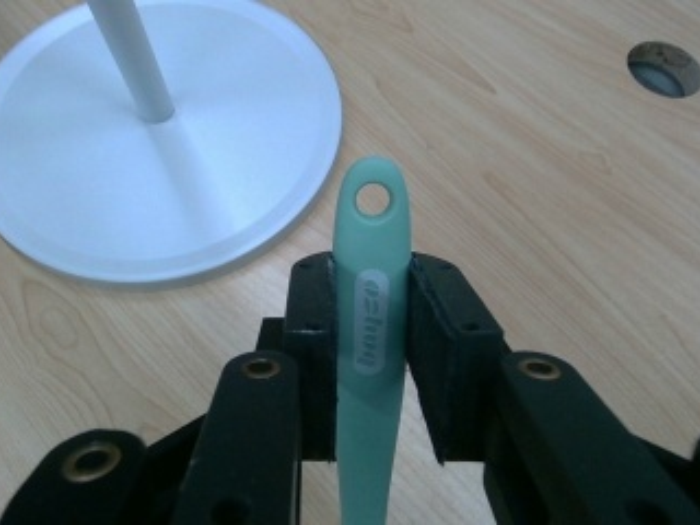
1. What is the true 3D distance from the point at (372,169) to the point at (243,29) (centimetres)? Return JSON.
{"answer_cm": 24.3}
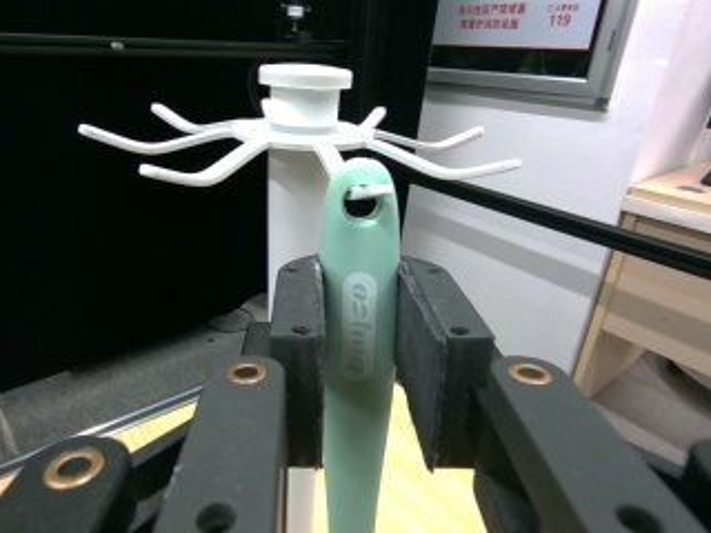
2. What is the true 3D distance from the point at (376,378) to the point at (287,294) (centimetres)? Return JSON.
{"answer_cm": 3.8}
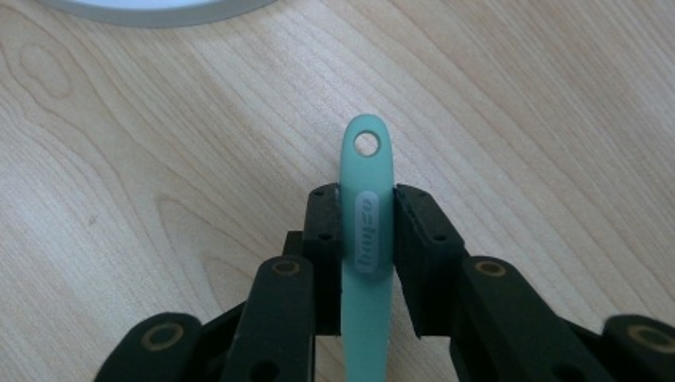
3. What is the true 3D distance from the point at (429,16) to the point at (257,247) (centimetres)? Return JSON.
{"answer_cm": 11.0}
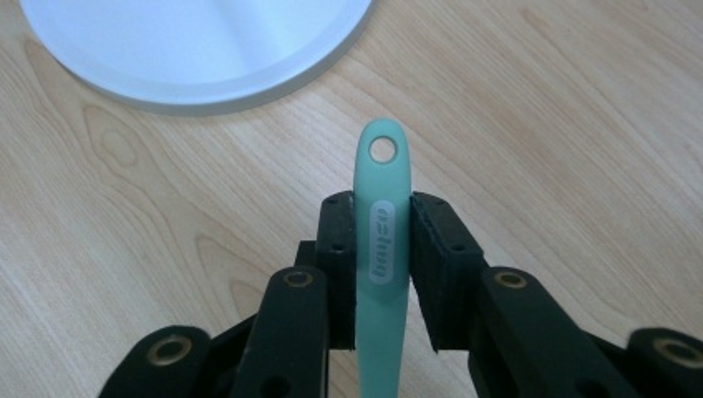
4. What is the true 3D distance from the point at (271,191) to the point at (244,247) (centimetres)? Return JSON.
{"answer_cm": 3.1}
